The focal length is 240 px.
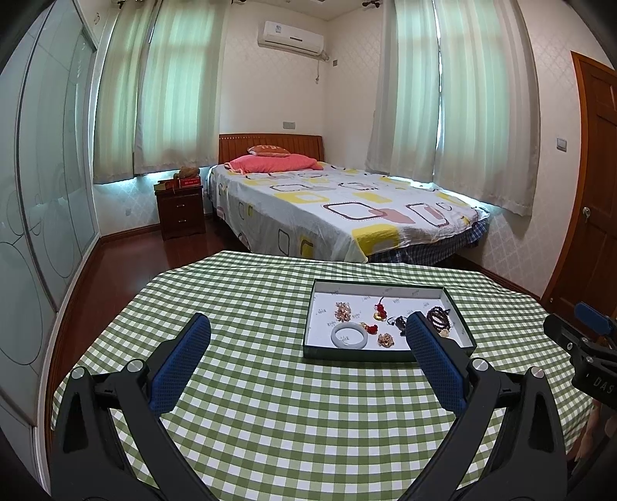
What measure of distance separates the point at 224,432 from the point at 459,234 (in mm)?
1470

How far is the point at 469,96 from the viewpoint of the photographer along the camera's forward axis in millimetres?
1256

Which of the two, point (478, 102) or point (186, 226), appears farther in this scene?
point (186, 226)

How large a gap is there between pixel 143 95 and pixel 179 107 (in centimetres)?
43.2

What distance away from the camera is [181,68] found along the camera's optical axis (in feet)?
5.34

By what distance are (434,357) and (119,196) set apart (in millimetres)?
2714

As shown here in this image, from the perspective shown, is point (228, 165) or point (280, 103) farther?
point (280, 103)

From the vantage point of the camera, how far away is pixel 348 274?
65.7cm

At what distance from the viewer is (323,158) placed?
10.051 feet

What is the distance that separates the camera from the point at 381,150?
2.15 meters

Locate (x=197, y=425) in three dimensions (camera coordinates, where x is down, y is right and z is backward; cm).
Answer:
(25.0, -15.8, -23.8)

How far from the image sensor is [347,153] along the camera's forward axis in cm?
269.4

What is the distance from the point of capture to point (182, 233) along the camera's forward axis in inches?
81.48

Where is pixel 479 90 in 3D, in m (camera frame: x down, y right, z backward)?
(-1.209, 1.305, -1.148)

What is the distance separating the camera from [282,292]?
559 mm

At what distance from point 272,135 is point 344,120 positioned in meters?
0.90

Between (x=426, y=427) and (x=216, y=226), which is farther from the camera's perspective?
(x=216, y=226)
